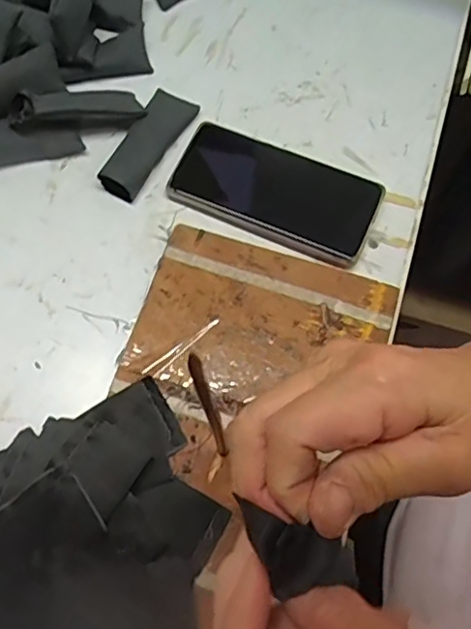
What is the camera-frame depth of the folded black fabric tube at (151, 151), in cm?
47.6
